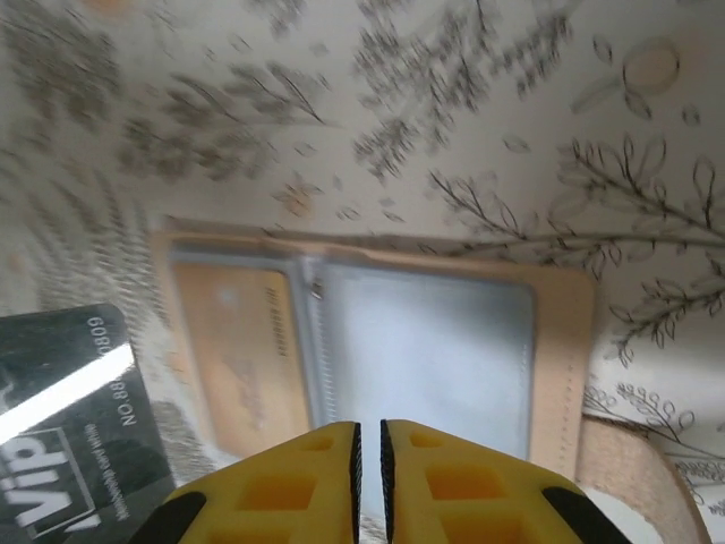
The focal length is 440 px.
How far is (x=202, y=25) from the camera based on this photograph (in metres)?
0.135

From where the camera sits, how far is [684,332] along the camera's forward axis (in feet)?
0.312

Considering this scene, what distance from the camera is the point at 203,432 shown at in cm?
22.2

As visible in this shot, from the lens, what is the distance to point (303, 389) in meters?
0.152

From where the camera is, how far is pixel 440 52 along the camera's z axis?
0.102m

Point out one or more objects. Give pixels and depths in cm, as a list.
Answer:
- dark card [68, 441]: 9.7 cm
- card holder [374, 340]: 13.5 cm

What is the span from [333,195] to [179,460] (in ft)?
0.653

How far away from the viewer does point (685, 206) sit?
0.087 metres

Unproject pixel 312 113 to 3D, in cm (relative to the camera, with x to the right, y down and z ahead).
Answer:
(-1.5, -4.5, 12.6)

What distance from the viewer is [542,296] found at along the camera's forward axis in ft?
0.357

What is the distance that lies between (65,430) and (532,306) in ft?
0.368

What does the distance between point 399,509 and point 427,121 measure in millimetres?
85

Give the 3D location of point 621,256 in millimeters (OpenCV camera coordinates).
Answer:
(56, -3, 97)

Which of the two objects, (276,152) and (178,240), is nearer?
(276,152)

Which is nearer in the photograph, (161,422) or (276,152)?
(276,152)

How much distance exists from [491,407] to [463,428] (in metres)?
0.013

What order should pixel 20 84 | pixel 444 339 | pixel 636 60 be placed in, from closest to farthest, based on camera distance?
pixel 636 60 < pixel 444 339 < pixel 20 84

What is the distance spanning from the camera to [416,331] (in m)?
0.128
